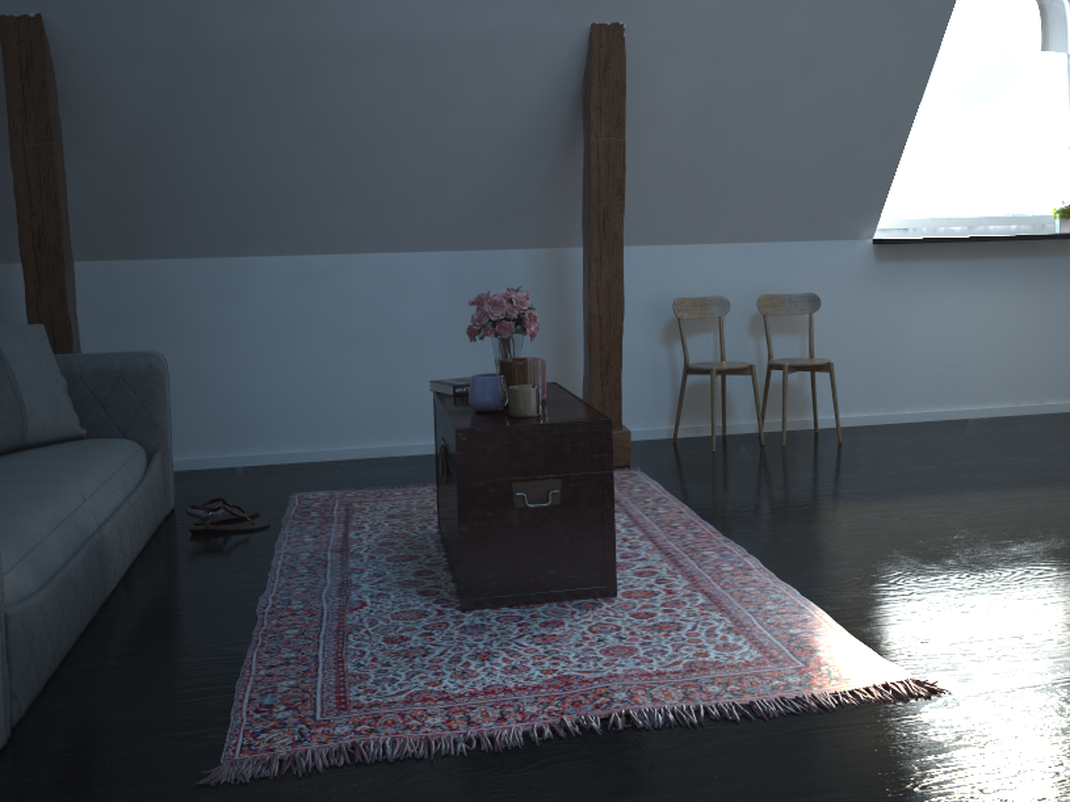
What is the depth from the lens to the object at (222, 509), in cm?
421.4
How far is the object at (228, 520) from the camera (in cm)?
406.8
